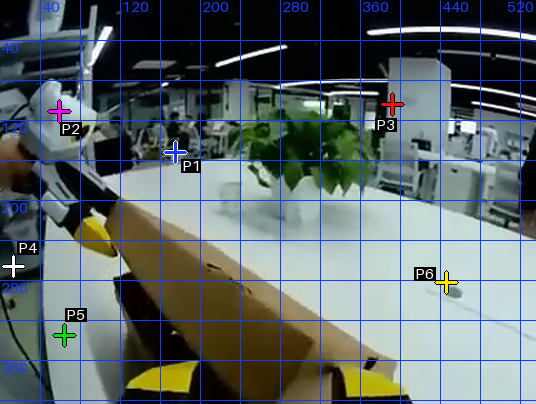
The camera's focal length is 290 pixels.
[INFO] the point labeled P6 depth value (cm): 48.0
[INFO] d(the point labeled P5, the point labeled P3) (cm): 583.0
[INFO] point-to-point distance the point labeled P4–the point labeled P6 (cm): 249.2
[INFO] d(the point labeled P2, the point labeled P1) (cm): 549.9
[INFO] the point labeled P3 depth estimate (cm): 507.1
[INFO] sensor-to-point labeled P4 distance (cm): 152.9
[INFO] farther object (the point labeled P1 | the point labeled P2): point labeled P1
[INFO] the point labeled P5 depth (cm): 31.7
